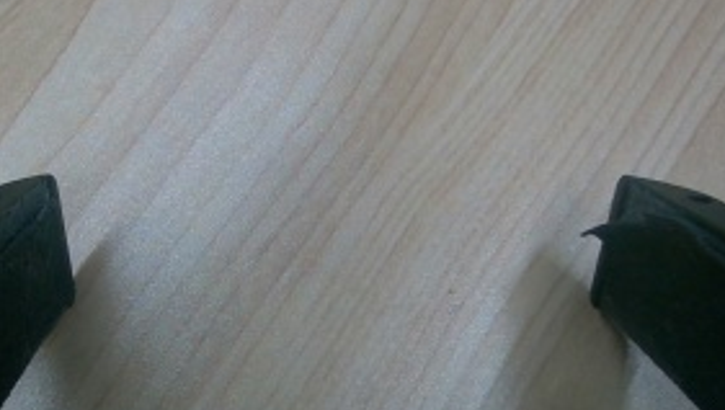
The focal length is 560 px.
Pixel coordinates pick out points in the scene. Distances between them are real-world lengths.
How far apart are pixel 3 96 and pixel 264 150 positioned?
0.05m

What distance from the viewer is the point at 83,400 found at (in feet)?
0.27

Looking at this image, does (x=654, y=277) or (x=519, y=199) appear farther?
(x=519, y=199)

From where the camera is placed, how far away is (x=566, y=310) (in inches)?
3.91

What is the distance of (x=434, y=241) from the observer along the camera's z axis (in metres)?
0.10

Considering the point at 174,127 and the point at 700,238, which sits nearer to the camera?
the point at 700,238

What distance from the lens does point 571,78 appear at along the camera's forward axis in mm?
120

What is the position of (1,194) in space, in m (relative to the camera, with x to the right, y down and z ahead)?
(-0.050, -0.001, 0.071)

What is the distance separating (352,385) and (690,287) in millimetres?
48

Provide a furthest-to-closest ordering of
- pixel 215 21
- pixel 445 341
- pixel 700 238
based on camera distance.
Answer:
pixel 215 21 → pixel 445 341 → pixel 700 238

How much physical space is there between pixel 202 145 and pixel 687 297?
80mm

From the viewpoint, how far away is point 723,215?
0.08 metres

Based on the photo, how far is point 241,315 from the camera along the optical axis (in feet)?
0.30

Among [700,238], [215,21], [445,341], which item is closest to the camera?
[700,238]

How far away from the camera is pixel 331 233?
0.325 ft

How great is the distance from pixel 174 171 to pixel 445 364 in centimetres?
5.8

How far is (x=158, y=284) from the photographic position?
0.299 feet

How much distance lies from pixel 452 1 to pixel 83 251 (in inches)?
3.63

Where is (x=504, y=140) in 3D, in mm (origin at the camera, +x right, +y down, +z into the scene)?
(27, -12, 112)

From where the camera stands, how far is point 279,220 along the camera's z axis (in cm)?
9.9

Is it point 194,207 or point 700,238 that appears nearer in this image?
point 700,238

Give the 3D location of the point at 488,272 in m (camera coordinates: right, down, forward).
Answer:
(0.021, 0.012, 0.100)

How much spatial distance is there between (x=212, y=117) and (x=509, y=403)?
73 millimetres
